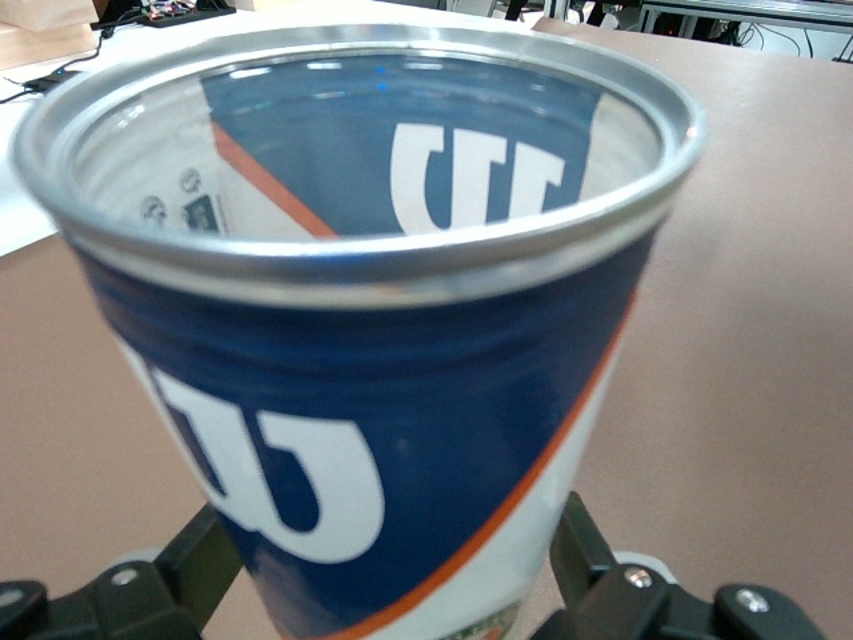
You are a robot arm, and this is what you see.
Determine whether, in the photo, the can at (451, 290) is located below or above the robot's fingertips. Above.
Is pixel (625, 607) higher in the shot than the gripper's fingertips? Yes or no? No.
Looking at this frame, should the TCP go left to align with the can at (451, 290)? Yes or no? No.
